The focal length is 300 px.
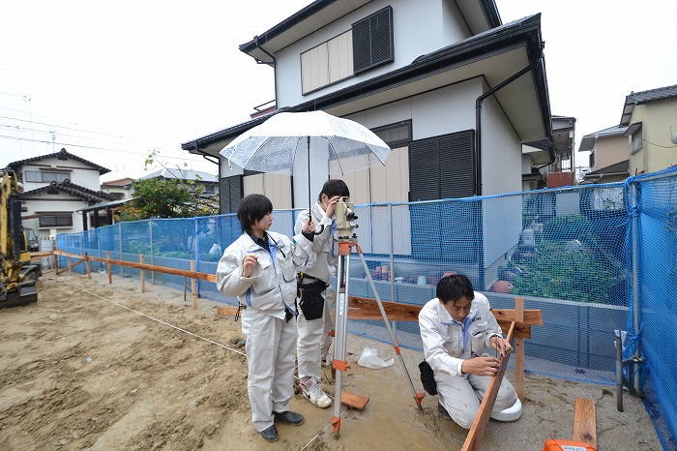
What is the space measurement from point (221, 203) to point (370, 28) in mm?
6299

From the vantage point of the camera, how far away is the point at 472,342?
2.35 metres

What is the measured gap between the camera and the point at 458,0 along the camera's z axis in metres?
6.53

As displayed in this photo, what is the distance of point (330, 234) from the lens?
270 cm

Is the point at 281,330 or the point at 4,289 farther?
the point at 4,289

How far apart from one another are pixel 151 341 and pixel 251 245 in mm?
3485

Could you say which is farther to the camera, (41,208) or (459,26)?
(41,208)

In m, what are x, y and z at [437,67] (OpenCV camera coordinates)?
(1.52, -2.43, 4.68)

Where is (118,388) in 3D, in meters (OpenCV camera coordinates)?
(-2.36, 1.74, 3.26)

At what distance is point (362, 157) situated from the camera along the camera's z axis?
3.53 meters

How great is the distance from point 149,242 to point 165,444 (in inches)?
292

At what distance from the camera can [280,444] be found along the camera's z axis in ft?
7.48

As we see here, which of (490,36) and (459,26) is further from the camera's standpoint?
(459,26)

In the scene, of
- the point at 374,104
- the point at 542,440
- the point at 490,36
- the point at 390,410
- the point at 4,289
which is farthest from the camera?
the point at 4,289

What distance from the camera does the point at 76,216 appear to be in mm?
21281

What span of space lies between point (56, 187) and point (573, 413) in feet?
89.3

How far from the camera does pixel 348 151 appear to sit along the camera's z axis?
11.4 feet

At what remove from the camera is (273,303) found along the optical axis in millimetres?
2252

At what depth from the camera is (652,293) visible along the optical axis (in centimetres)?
238

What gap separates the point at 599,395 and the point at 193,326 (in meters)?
5.27

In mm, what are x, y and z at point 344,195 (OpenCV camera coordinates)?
(54, -263, 2629)

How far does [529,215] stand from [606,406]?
179 cm

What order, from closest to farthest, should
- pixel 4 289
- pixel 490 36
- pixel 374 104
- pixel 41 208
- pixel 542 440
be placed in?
pixel 542 440
pixel 490 36
pixel 374 104
pixel 4 289
pixel 41 208
